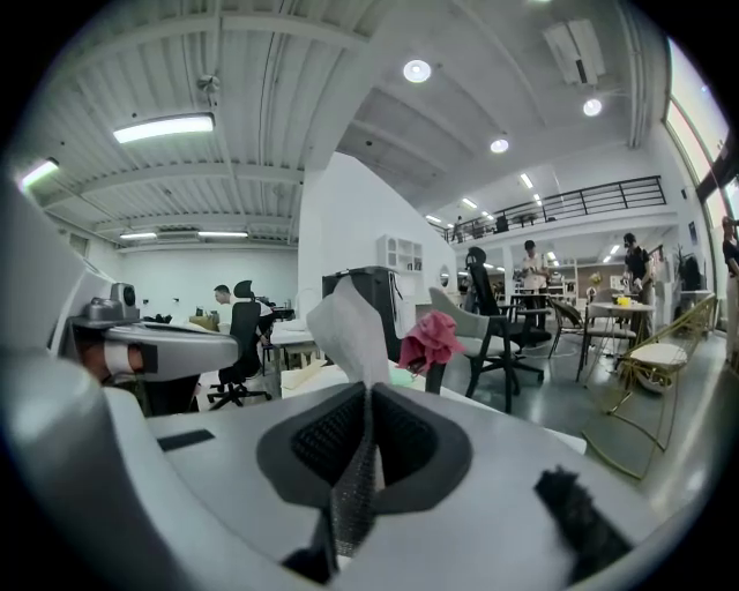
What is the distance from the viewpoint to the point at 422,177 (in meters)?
6.297

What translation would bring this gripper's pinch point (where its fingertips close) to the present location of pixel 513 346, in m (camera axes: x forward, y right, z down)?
(0.700, 0.798, 0.226)

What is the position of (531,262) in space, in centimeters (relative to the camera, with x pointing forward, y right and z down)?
(218.8, 254.5, -56.1)

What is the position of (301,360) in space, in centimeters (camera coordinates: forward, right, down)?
(184.9, -81.7, 72.8)

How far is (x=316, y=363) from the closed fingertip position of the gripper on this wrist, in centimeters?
56.6

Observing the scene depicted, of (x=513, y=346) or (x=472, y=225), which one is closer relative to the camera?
(x=513, y=346)

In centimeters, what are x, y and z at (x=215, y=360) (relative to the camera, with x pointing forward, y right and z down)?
(10.1, -12.0, 4.8)

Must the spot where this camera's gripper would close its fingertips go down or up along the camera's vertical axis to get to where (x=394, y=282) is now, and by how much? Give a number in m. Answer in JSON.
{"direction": "up", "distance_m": 0.217}

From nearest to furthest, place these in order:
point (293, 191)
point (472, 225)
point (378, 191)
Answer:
point (293, 191), point (378, 191), point (472, 225)

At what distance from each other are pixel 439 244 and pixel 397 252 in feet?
5.413

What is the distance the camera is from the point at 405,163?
5.614 metres

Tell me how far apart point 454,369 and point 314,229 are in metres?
2.090

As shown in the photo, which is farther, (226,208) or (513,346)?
(226,208)

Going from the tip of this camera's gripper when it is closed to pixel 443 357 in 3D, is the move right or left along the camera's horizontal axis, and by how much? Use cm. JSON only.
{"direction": "right", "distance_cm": 15.9}

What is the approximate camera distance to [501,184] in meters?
4.818

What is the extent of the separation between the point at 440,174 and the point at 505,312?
7220mm

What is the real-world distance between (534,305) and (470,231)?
195.49 inches

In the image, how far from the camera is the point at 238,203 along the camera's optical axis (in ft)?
8.147

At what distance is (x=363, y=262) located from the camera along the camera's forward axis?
9.785ft

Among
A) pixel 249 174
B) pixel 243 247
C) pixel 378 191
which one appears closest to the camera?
pixel 249 174

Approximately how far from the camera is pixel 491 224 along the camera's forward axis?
536.8cm

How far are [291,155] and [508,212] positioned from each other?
668.9 cm

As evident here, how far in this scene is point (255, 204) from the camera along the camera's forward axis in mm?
2734

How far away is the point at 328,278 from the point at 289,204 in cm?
206.3

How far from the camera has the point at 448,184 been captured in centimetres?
588.8

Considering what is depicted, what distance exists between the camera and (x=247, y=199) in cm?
249.4

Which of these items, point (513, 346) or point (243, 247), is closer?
point (513, 346)
